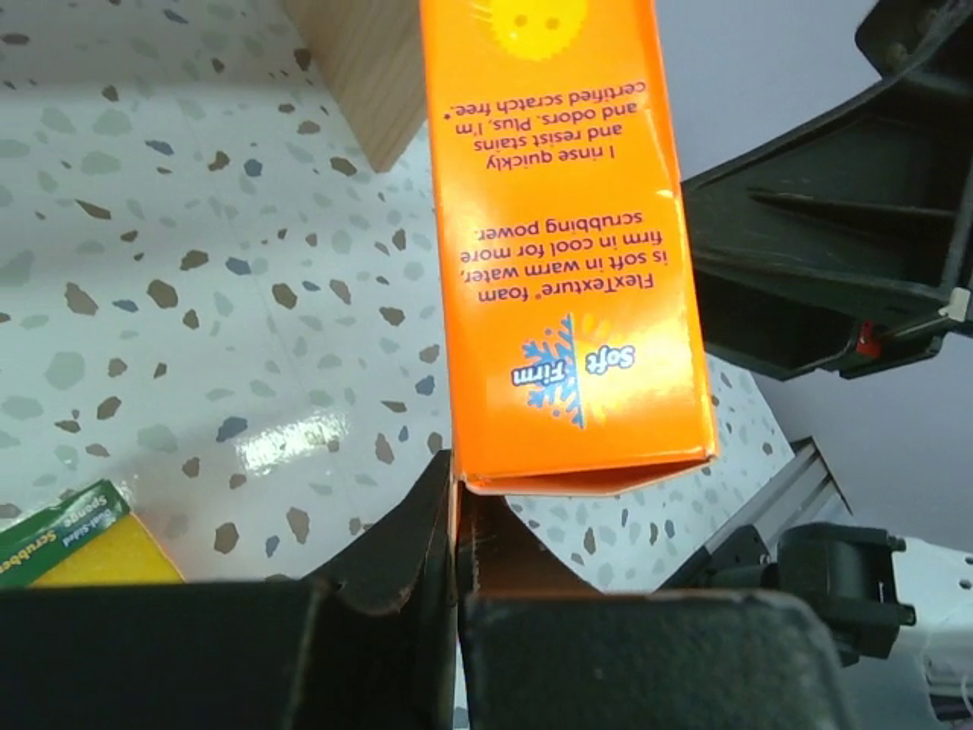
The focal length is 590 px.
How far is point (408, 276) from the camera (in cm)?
45.0
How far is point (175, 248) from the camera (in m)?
0.355
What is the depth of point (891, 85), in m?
0.154
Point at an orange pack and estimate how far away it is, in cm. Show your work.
Location: (579, 387)
Opposite edges: (442, 252), (684, 234)
Apparent size = √((684 - 442)² + (252 - 234)²) = 243 px
Actual size ≈ 3.8 cm
Distance from the camera = focal length × actual size / apparent size = 590 × 3.8 / 243 = 9.2 cm
